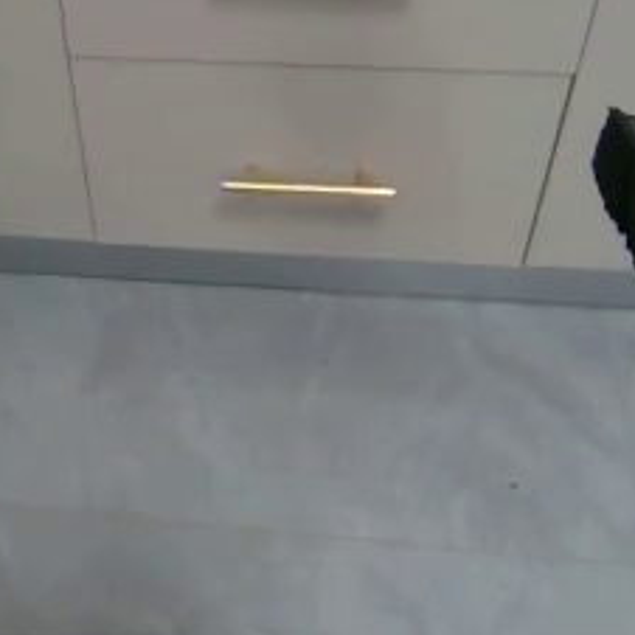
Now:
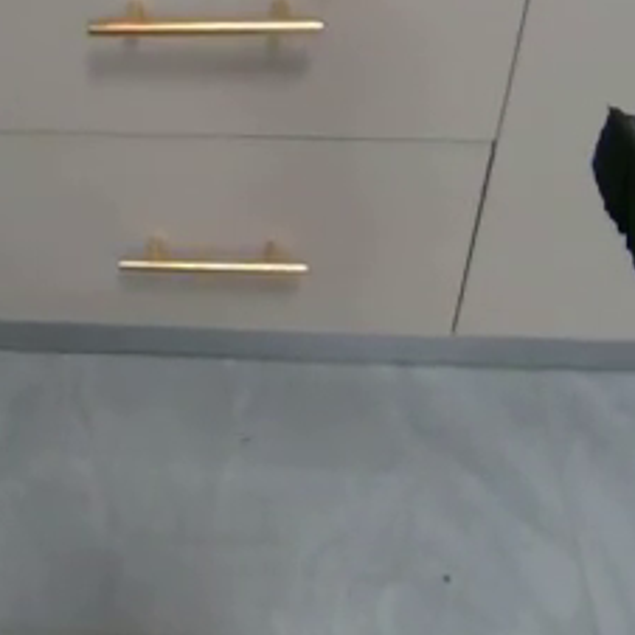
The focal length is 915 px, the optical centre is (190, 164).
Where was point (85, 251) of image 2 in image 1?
[188, 176]
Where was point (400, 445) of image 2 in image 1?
[468, 371]
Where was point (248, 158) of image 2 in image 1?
[347, 87]
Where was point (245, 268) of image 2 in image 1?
[338, 191]
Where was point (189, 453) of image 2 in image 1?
[272, 373]
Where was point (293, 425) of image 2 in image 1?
[368, 351]
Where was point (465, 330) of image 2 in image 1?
[534, 260]
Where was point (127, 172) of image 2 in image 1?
[234, 99]
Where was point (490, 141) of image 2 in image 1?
[570, 74]
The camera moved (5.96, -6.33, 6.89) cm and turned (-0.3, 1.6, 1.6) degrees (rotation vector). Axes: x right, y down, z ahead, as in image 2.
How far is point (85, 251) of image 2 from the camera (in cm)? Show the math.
Same point in image 1: (188, 176)
Lens distortion: small
Without the rotation = (188, 176) rotated by (0.3, -1.6, -1.6) degrees = (163, 172)
Disparity in y = 172 − 251 = -79 px
Pixels from centre = 172 − 164 = 8 px
Depth = (focal length × move down − pixels from centre × move ahead) / disparity = (915 × (-6.33) − 8 × 6.89) / (-79) = (-5791.95 − 55.12) / (-79) = -5847.07 / (-79) = 74.0 cm
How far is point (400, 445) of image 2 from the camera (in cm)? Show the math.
Same point in image 1: (468, 371)
Lens distortion: small
Without the rotation = (468, 371) rotated by (0.3, -1.6, -1.6) degrees = (446, 357)
Disparity in y = 357 − 445 = -88 px
Pixels from centre = 357 − 164 = 193 px
Depth = (focal length × move down − pixels from centre × move ahead) / disparity = (915 × (-6.33) − 193 × 6.89) / (-88) = (-5791.95 − 1329.77) / (-88) = -7121.72 / (-88) = 80.9 cm
